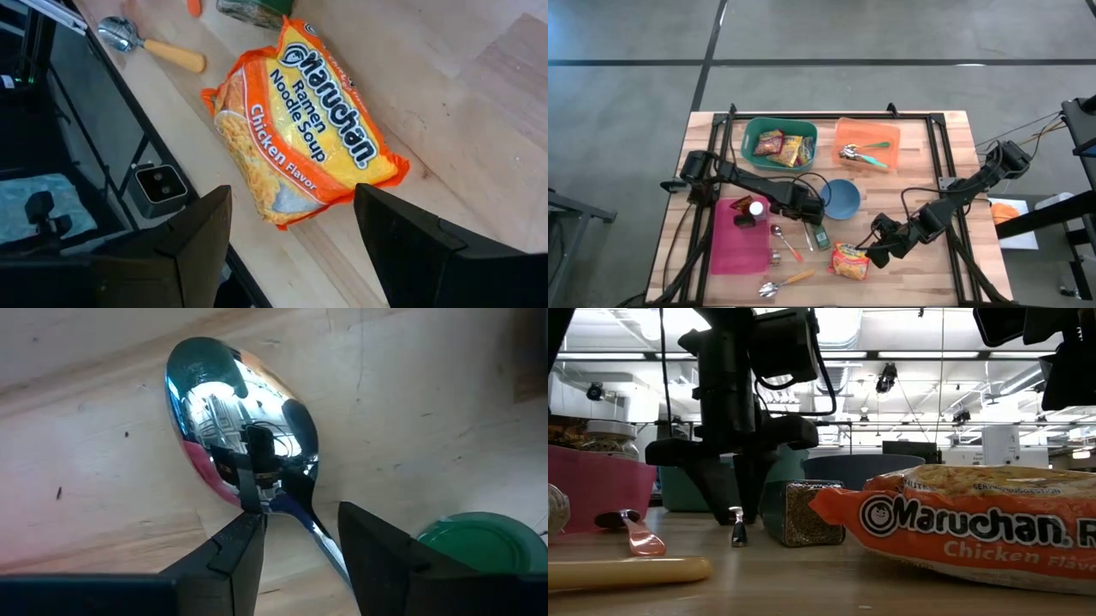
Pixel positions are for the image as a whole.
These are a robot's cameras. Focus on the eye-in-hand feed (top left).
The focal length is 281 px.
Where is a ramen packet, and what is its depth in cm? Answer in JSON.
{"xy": [299, 128], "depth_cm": 18.2}
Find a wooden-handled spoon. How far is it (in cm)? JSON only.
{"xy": [154, 47], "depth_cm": 31.3}
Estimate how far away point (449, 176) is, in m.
0.167
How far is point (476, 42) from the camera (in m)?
0.153
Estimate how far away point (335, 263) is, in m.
0.216
